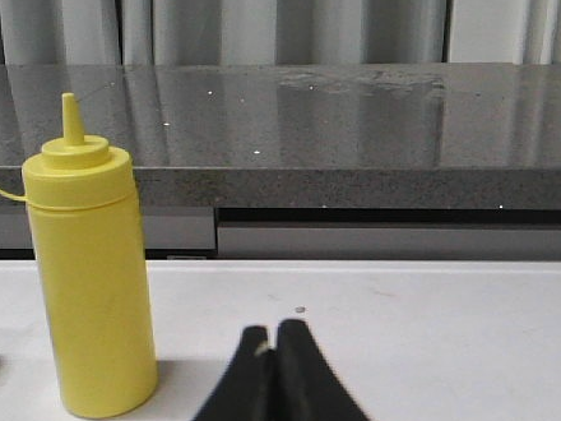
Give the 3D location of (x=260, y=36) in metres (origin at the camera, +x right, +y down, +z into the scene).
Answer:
(-0.037, -0.322, 1.158)

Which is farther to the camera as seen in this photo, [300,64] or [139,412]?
[300,64]

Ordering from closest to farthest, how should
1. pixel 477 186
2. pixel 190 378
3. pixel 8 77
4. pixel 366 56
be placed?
pixel 190 378 → pixel 477 186 → pixel 8 77 → pixel 366 56

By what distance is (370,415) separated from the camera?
405 mm

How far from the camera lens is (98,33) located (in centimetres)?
113.9

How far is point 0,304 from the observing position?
541 mm

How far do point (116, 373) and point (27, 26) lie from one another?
95.3cm

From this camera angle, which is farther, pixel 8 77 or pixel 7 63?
pixel 7 63

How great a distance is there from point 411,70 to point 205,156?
22.26 inches

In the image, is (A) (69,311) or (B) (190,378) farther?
(B) (190,378)

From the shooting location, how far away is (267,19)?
44.79 inches

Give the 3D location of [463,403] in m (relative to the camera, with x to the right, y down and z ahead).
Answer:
(0.119, 0.125, 0.414)

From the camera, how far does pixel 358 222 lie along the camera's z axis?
61.5 centimetres

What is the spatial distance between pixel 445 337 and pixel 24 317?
1.115 ft

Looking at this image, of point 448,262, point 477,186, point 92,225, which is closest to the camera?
point 92,225

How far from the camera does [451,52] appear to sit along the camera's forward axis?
113.9 cm

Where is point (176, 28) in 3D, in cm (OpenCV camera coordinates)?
(-19.1, -33.4, 114.8)

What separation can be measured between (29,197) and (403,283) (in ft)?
1.11

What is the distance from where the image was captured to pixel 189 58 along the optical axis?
118.5 centimetres

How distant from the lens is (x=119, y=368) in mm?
392

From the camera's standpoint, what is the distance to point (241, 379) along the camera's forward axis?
0.09 m

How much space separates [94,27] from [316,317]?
0.83 metres
